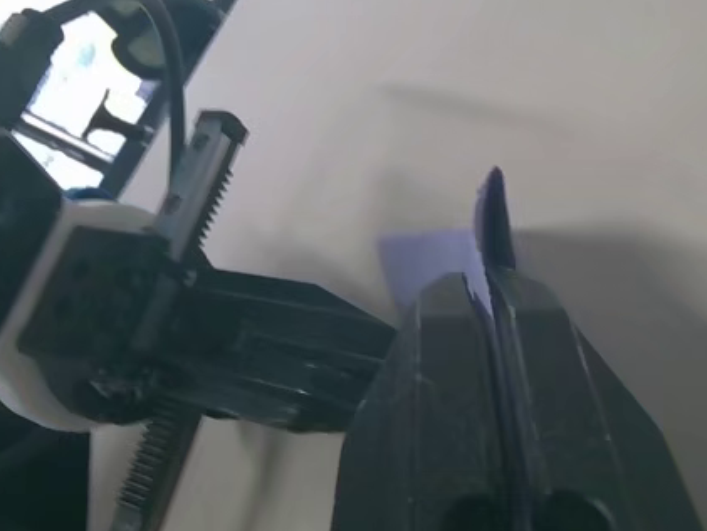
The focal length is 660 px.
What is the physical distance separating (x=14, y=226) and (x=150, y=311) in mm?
37

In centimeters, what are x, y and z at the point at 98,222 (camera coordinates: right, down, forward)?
(-6.4, -1.1, 17.4)

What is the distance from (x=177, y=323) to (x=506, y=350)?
11.8 centimetres

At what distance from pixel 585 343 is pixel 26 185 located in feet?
0.457

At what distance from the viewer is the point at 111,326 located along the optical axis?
0.168m

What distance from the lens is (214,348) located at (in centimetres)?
16.4

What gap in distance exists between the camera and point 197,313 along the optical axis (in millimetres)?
172

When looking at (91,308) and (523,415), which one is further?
(91,308)

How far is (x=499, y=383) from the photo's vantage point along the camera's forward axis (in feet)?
0.228

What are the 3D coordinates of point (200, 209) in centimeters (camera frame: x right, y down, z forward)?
(-4.3, -1.6, 19.1)

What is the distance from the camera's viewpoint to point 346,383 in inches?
5.49

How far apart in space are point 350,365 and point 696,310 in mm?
69

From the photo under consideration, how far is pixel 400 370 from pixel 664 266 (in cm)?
6.5

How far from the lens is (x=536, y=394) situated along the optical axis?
6.5 cm

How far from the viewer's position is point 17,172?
158mm

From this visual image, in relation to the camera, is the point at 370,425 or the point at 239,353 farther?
the point at 239,353

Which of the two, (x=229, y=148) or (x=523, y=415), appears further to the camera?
(x=229, y=148)

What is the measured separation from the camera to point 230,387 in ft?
0.517

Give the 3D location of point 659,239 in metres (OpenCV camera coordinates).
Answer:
(0.056, -0.005, 0.116)

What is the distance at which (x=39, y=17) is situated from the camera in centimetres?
15.9

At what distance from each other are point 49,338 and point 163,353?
0.088ft
